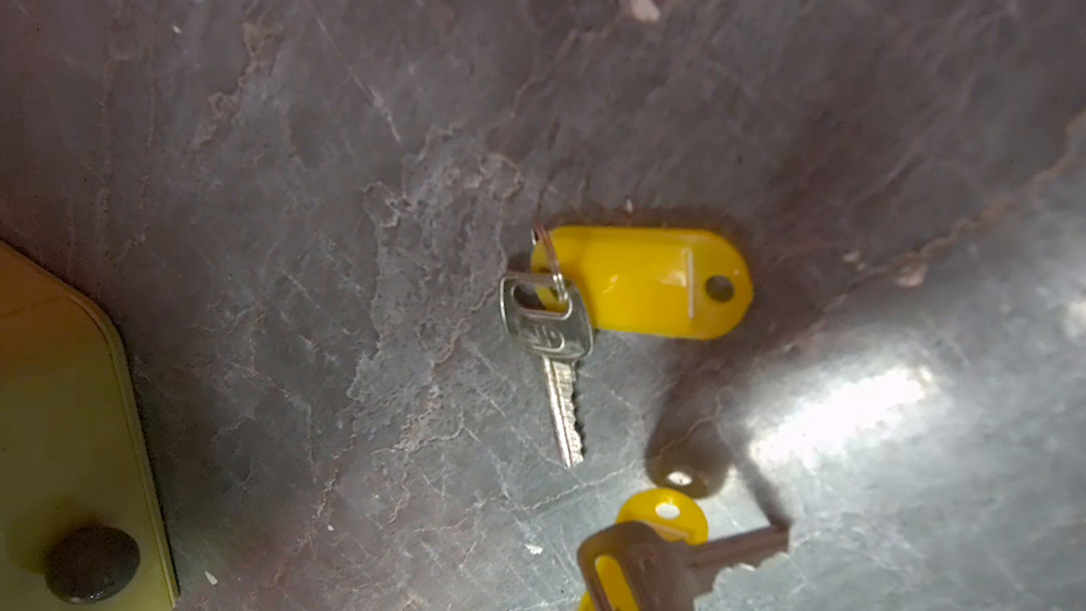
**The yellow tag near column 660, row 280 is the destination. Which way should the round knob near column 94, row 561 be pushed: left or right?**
right

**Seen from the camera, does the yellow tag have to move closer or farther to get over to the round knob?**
farther

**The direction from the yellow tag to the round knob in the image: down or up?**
down

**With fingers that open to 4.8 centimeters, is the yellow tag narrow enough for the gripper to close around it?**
yes

